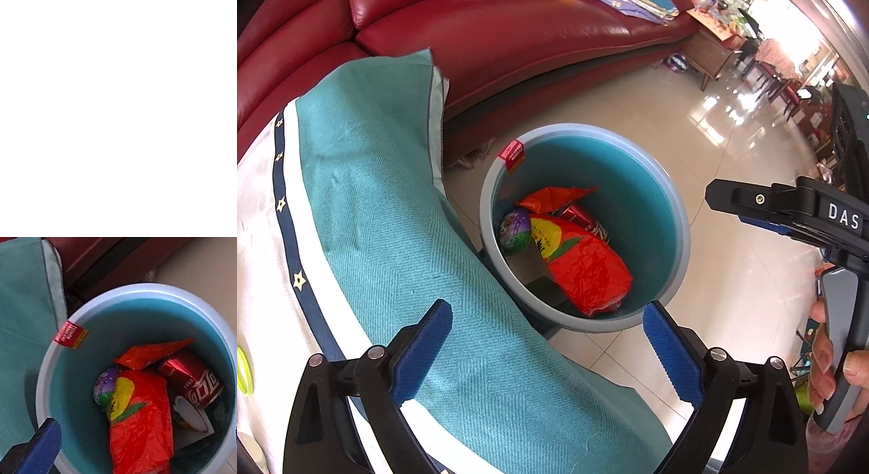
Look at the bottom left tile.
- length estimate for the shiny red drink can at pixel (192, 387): 91mm
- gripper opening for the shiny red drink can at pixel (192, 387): 60mm
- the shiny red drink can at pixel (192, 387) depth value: 351mm
